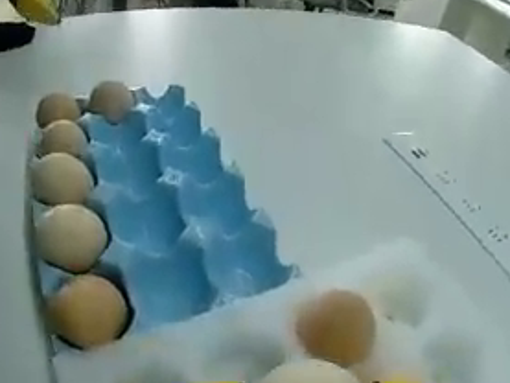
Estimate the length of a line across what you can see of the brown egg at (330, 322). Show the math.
True span ≈ 4.2 cm
Edge pixels: (297, 311), (374, 338)
Span in pixels = √((374 - 297)² + (338 - 311)²) = 82 px
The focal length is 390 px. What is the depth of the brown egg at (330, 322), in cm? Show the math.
Distance from the camera = focal length × true span / span in pixels = 390 × 4.2 / 82 = 20.0 cm
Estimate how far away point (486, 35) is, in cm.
313.2
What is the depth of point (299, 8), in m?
1.946
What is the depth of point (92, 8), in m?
1.648
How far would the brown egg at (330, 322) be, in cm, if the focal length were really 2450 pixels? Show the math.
Distance from the camera = focal length × true span / span in pixels = 2450 × 4.2 / 82 = 125.5 cm
